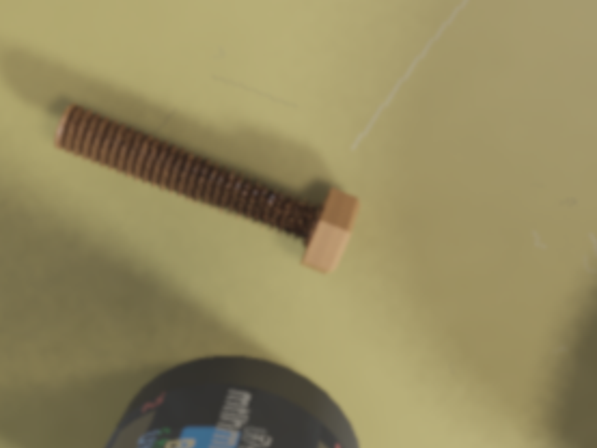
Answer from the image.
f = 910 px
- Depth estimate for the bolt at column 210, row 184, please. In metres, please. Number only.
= 0.214
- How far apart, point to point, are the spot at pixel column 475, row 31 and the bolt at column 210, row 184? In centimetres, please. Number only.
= 7.1
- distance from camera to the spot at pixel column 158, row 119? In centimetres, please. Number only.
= 22.4
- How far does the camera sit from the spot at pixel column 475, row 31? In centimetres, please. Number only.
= 20.8
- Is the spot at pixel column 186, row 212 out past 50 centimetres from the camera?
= No.
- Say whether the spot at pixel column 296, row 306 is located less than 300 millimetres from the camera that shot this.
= Yes.
